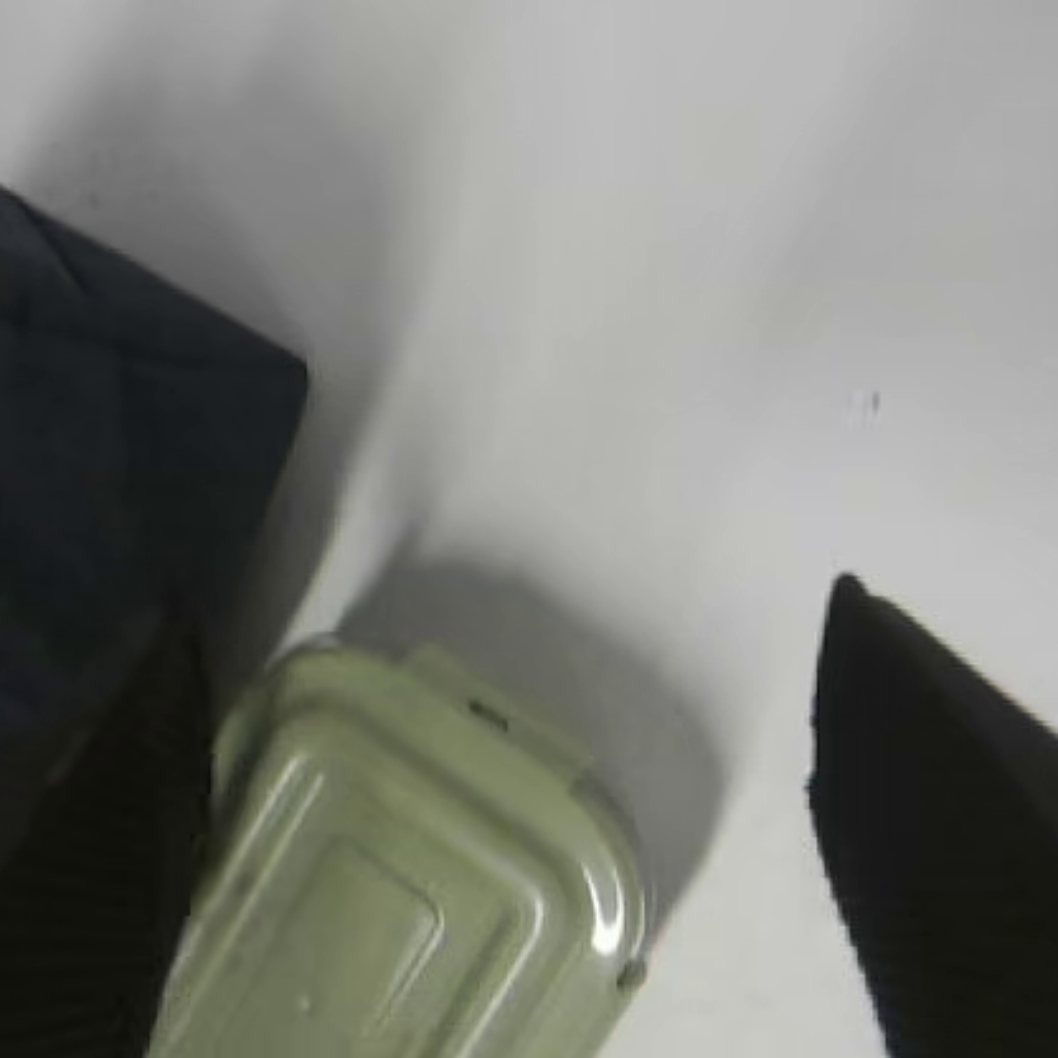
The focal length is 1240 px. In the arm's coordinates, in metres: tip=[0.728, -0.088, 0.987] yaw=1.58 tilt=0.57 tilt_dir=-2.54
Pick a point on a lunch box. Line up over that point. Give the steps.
Lunch box: pixel (389, 899)
Going straight down, the gripper lands at: (759, 558)
Offset right in the picture: about -0.069 m
Offset up in the picture: about -0.066 m
Picture right, in the arm's axes = (cos(yaw), sin(yaw)) = (cos(1.58), sin(1.58)) = (-0.009, 1.000)
Picture up, in the arm's axes = (-sin(yaw), cos(yaw)) = (-1.000, -0.009)
Move = offset right * picture right + offset up * picture up = -0.069 * (-0.009, 1.000) + (-0.066) * (-1.000, -0.009) = (0.067, -0.068) m
Goal = tip + move = (0.728, -0.088) + (0.067, -0.068) = (0.795, -0.156) m
Distance to move = sqrt(0.067^2 + (-0.068)^2) = 0.095 m
Lined up to begin with (within 0.02 m)? 0.095 >= 0.02, so no
